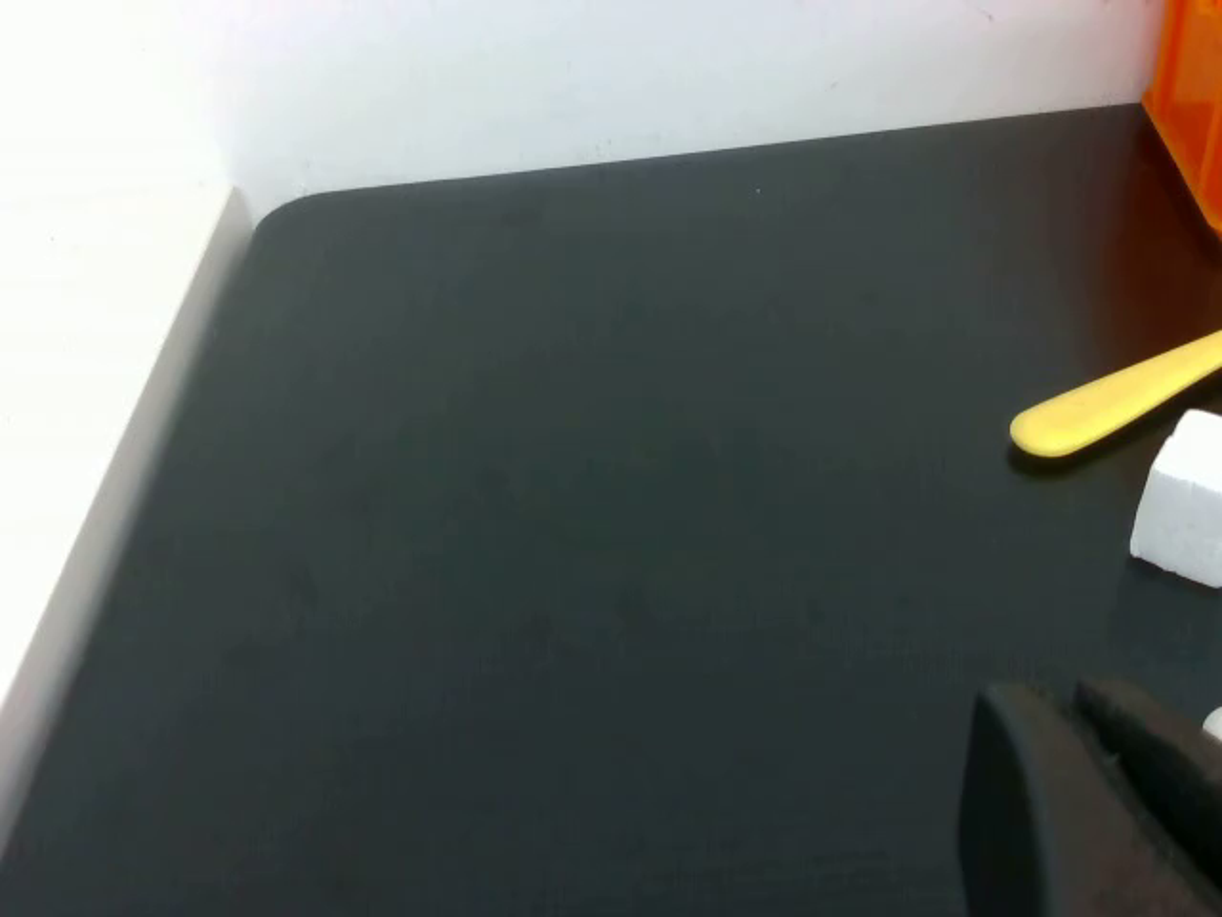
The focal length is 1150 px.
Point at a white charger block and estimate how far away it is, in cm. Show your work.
Pixel: (1177, 530)
Opposite edges: (1176, 426), (1176, 572)
Apparent size = 572 - 426 = 146 px
Physical size ≈ 4.0 cm
Depth = focal length · physical size / apparent size = 1150 · 4.0 / 146 = 31.5 cm
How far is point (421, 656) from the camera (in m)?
0.338
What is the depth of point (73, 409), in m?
0.446
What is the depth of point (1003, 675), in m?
0.306
